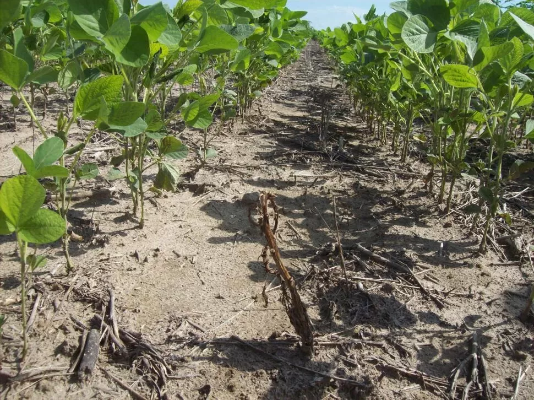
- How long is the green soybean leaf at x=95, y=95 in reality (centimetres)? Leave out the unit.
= 6.8
